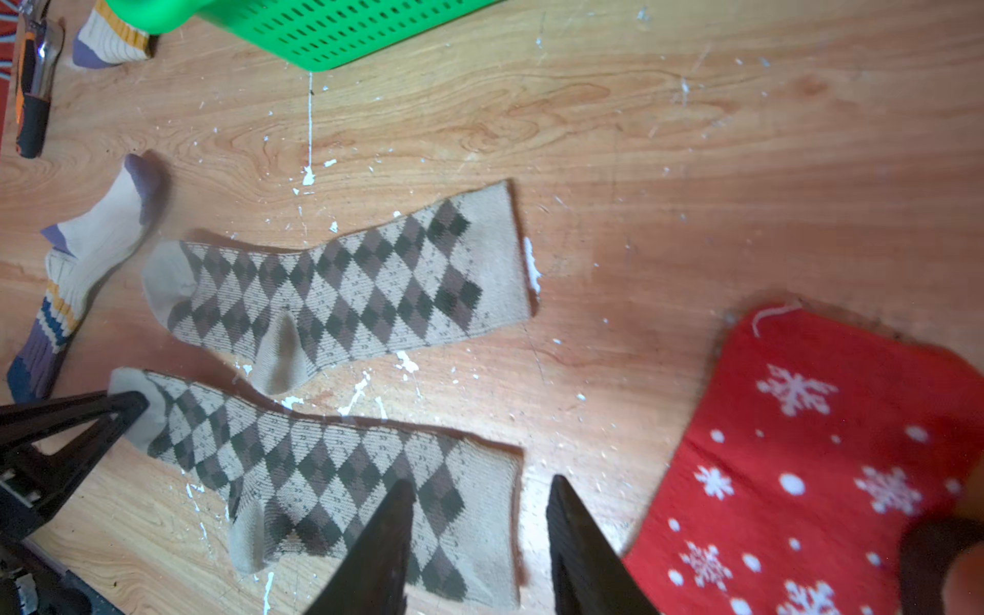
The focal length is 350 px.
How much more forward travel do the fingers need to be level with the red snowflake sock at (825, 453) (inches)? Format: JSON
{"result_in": 1.2}
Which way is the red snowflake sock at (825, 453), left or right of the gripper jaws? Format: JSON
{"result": "right"}
